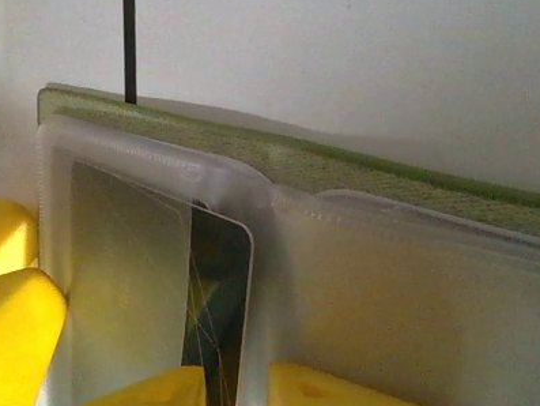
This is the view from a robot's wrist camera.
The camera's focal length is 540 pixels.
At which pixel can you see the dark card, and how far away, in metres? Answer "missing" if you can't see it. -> (223, 270), 0.09 metres
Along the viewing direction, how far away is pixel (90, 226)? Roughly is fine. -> It's 0.12 metres away.
